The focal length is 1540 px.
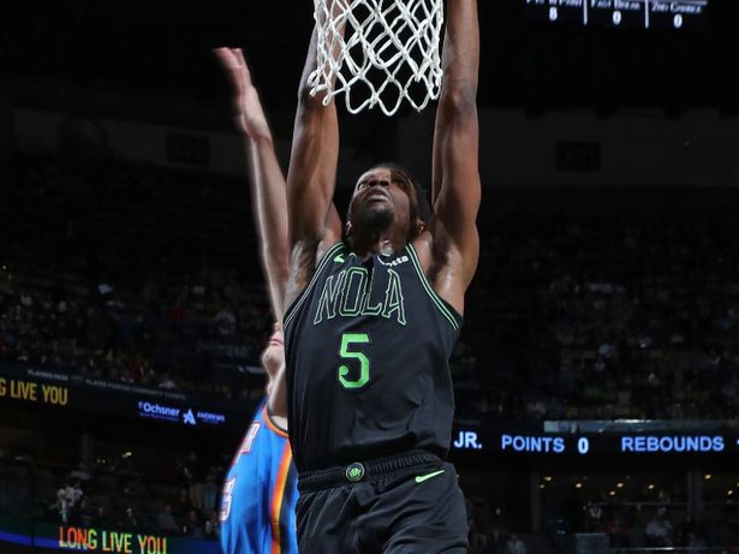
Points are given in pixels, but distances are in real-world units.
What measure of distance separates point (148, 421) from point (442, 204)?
2044 centimetres

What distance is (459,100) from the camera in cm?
394

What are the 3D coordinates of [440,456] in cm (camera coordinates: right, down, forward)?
(17, 42, 360)

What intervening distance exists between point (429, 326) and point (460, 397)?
21736 mm

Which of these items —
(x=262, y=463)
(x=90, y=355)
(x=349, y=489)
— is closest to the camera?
(x=349, y=489)

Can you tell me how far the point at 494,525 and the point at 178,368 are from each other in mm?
6165

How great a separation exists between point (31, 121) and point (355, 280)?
24659mm

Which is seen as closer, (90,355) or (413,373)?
(413,373)

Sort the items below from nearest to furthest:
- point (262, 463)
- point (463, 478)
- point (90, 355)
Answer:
point (262, 463) → point (90, 355) → point (463, 478)

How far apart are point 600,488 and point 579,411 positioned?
8.75 feet

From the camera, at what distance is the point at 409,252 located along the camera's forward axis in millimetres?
3826

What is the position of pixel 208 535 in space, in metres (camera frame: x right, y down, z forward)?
(-2.28, 3.66, 21.79)

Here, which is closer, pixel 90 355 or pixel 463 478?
pixel 90 355

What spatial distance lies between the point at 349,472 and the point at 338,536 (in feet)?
0.49

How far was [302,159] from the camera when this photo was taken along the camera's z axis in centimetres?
392

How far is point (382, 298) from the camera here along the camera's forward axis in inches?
146

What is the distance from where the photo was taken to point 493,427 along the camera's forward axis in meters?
24.6

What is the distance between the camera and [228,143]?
2940 centimetres

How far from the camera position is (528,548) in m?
22.9

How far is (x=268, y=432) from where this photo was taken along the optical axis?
4941 mm

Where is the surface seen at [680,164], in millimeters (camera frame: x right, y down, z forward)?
(6173, -2240, 30513)

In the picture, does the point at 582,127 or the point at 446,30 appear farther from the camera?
the point at 582,127

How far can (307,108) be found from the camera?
401 centimetres
